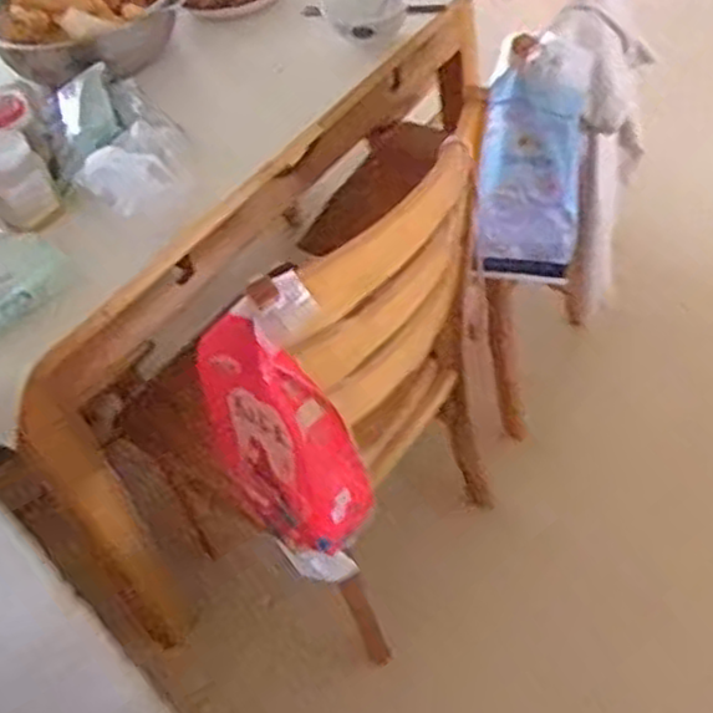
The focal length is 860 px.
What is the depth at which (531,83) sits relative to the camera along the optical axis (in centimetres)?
109.0

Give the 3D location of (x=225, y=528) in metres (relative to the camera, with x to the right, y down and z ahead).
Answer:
(-0.212, 0.281, 1.488)

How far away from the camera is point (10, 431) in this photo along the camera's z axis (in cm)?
110.9

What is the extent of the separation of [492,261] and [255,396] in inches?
18.91

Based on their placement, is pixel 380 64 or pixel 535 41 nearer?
pixel 535 41

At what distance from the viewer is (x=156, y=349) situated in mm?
1457

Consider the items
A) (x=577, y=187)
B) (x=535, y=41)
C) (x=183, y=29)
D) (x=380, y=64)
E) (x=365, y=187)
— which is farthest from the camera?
(x=365, y=187)

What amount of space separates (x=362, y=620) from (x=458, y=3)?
3.574 ft

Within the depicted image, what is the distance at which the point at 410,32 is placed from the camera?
1.381 m

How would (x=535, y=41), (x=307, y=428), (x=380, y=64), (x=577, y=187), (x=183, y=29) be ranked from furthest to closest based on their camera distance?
(x=183, y=29), (x=380, y=64), (x=577, y=187), (x=535, y=41), (x=307, y=428)

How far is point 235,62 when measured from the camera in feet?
4.988

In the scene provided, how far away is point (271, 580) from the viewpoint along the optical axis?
1524 millimetres

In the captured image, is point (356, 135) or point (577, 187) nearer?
point (577, 187)

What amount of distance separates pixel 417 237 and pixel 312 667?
91.9 cm

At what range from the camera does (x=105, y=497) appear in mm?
1409

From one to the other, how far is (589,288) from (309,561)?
65.3 centimetres

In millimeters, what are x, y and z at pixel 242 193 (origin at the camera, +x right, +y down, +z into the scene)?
(-158, -227, 1208)

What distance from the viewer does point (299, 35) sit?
58.41 inches

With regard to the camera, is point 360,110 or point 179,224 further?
point 360,110

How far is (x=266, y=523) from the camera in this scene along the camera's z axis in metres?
0.992

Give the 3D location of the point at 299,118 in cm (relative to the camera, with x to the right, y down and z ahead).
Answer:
(-10.0, -41.7, 150.6)

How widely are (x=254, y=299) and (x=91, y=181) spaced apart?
1.215ft

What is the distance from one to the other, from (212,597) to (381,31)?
0.979 metres
